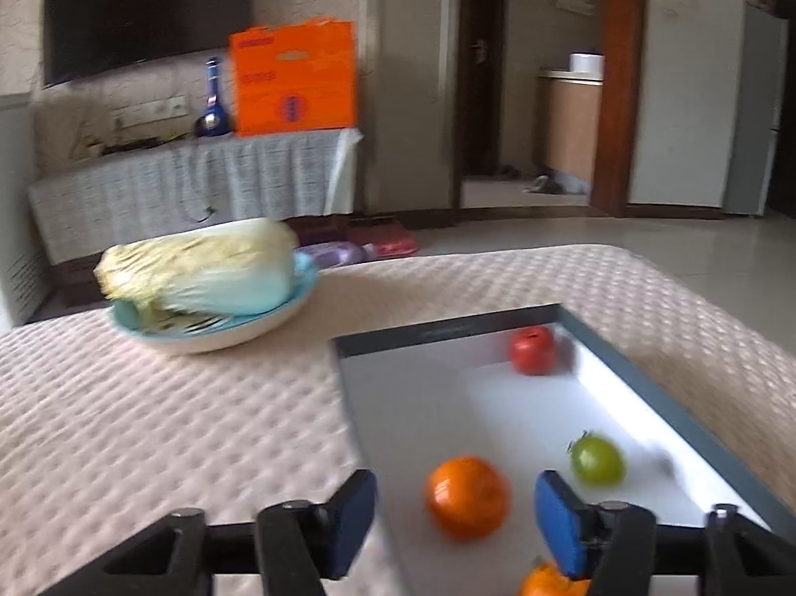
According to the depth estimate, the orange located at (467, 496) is 22 cm from the camera.
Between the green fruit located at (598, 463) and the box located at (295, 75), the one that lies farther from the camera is the box.
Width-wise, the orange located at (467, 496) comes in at 4 cm.
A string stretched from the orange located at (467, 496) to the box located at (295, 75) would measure 161 cm.
